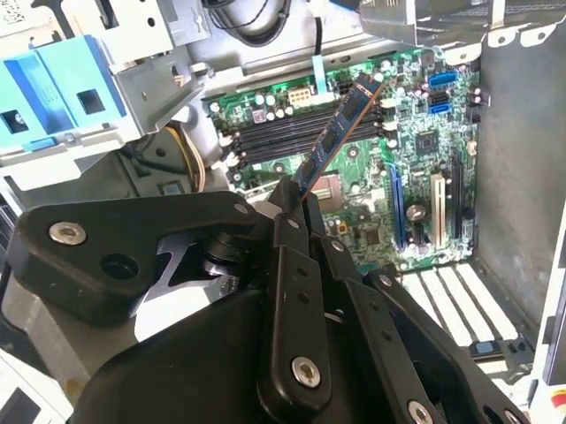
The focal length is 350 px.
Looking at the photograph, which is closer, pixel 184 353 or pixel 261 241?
pixel 184 353

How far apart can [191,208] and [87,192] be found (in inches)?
9.15

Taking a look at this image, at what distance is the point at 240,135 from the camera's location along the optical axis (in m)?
0.330

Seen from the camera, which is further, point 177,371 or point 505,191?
point 505,191

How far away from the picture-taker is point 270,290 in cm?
8.6

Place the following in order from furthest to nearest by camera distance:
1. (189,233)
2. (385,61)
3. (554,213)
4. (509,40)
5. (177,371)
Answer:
(385,61) → (554,213) → (509,40) → (189,233) → (177,371)

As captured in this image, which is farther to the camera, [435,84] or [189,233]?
[435,84]

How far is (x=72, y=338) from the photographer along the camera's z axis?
63 millimetres

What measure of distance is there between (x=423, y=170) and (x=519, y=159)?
8.7cm

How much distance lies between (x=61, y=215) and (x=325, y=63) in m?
0.286

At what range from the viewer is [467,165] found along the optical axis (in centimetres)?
34.9

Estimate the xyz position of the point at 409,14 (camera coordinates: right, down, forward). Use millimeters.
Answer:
(64, -99, 173)

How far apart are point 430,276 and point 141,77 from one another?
35.9cm

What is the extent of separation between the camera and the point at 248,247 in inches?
4.25

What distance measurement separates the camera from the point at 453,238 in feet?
1.277

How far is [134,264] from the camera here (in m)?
0.073

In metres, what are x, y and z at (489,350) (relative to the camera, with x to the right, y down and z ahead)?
(0.187, 0.125, 0.312)

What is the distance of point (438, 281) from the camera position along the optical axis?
0.397 metres

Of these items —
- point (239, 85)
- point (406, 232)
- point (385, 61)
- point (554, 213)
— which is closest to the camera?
point (554, 213)

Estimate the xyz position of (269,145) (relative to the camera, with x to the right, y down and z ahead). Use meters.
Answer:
(-0.012, -0.063, 0.334)

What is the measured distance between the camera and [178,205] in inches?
3.78

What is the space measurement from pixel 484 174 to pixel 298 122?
0.192m

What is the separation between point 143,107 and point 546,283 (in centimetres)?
32.7
